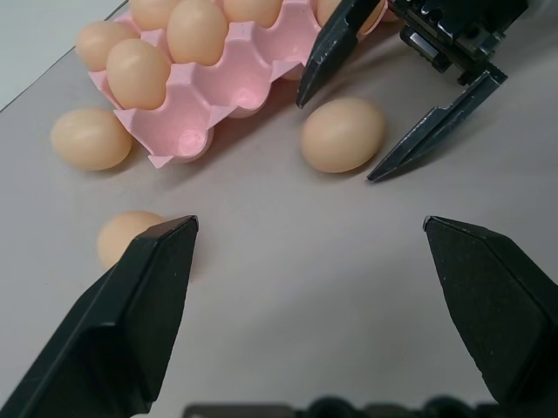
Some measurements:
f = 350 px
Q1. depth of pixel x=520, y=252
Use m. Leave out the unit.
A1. 0.073

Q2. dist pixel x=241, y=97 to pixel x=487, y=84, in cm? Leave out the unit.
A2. 13.4

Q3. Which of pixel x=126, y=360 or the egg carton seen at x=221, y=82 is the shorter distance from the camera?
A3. pixel x=126, y=360

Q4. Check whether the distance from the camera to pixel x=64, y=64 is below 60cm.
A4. yes

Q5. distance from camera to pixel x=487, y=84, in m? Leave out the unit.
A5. 0.154

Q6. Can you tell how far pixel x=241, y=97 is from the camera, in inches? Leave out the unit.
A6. 8.5

